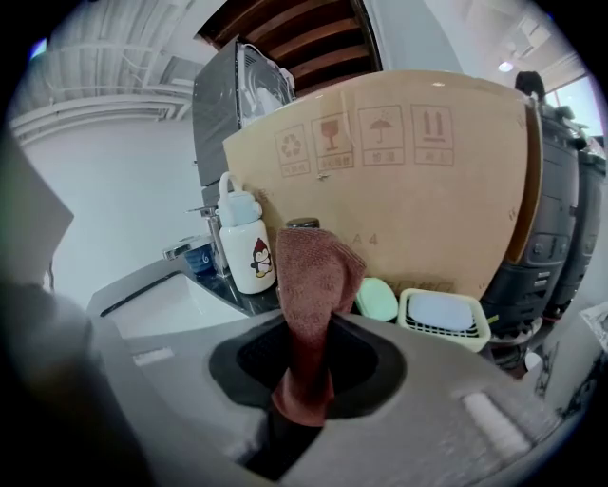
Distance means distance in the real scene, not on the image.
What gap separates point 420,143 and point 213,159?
0.90 meters

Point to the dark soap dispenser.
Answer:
(301,225)

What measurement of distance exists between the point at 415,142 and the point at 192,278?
528 mm

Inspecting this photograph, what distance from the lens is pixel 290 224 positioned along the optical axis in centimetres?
14.5

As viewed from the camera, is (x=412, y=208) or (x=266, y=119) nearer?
(x=412, y=208)

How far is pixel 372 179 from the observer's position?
157mm

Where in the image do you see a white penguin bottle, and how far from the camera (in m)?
(243, 249), 0.222 m

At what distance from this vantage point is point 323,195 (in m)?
0.19

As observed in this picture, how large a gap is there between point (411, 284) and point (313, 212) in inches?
7.78

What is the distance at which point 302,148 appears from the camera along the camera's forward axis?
6.90 inches

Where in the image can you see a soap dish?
(444, 318)

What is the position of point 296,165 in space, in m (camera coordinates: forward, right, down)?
(0.190, -0.014, -0.104)

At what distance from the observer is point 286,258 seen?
0.09m

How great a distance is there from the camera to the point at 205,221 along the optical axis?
0.876 ft

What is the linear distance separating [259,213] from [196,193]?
2.44m

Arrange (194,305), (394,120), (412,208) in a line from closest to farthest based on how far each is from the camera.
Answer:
(394,120) < (412,208) < (194,305)

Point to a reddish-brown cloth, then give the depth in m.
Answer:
(312, 285), 0.087 m

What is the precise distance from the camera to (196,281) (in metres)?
0.31

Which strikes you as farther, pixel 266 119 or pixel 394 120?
pixel 266 119

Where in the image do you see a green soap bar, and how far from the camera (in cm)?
[377, 298], 18.0 cm

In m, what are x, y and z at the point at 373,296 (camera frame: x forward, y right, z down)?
(0.185, 0.095, 0.082)

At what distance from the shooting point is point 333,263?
0.297ft
